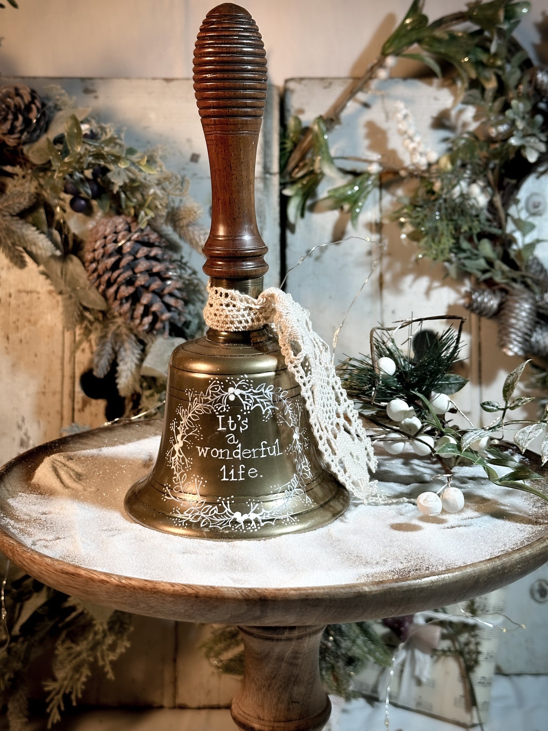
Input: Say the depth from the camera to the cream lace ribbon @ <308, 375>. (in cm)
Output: 53.0 centimetres
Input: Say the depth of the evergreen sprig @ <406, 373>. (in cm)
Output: 59.8 centimetres
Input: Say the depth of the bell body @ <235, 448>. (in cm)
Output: 51.7 centimetres
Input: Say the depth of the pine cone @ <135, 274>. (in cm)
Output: 69.2 centimetres
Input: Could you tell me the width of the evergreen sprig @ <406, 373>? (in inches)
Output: 1.8 inches
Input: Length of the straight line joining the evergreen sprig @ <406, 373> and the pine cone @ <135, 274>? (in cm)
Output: 18.7 centimetres
